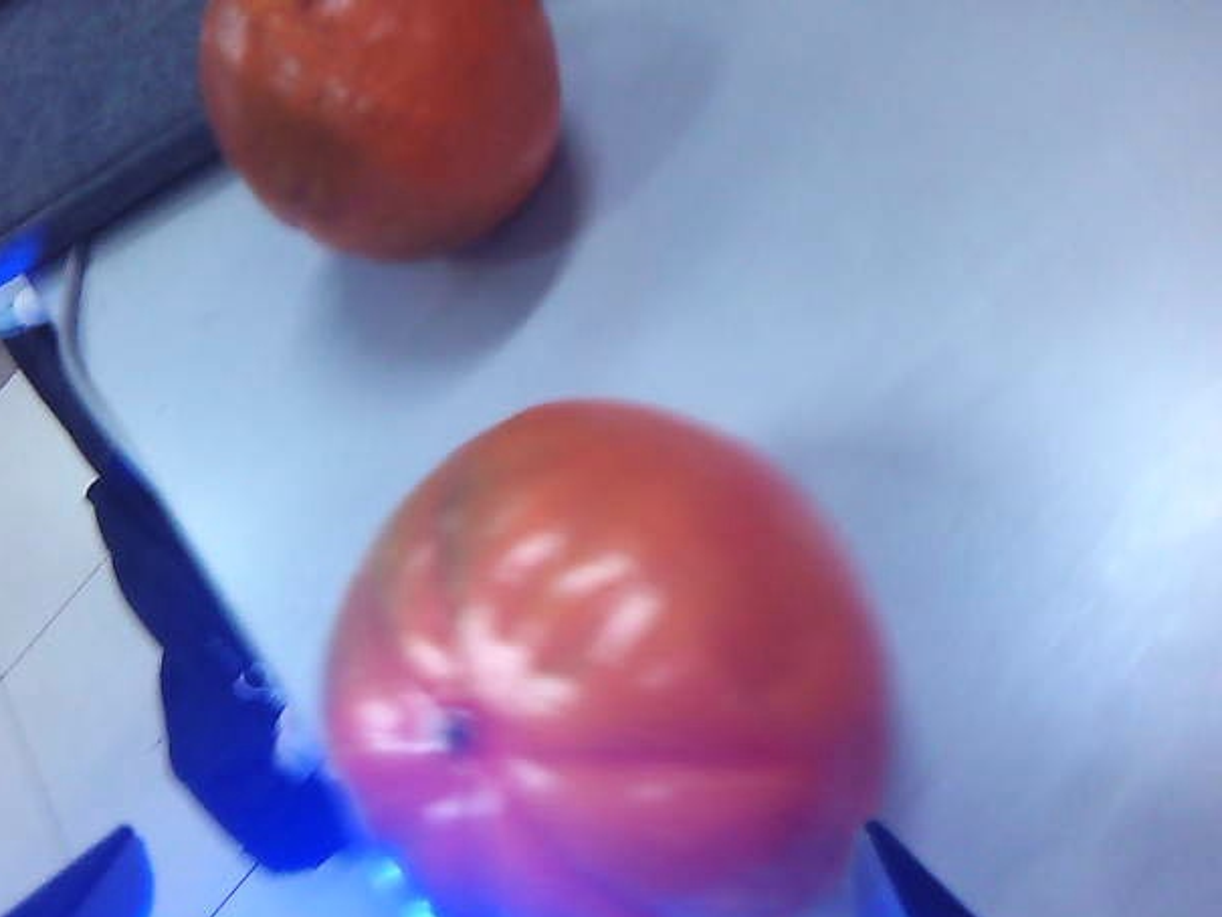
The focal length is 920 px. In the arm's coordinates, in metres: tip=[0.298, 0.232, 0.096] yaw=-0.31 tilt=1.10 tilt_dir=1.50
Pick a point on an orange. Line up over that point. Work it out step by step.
Orange: at (606, 677)
Spot straight below the gripper: (533, 848)
Offset right in the image ≈ 0.010 m
Offset up in the image ≈ 0.017 m
Image right, in the arm's axes = (cos(yaw), sin(yaw)) = (cos(-0.31), sin(-0.31)) = (0.952, -0.305)
Image up, in the arm's axes = (-sin(yaw), cos(yaw)) = (0.305, 0.952)
Move = offset right · image right + offset up · image up = 0.010 · (0.952, -0.305) + 0.017 · (0.305, 0.952) = (0.015, 0.013) m
Goal = tip + move = (0.298, 0.232) + (0.015, 0.013) = (0.313, 0.245) m
Distance to move = √(0.015² + 0.013²) = 0.01985 m
Lined up before the move (within 0.02 m)? 0.01985 < 0.02, so yes
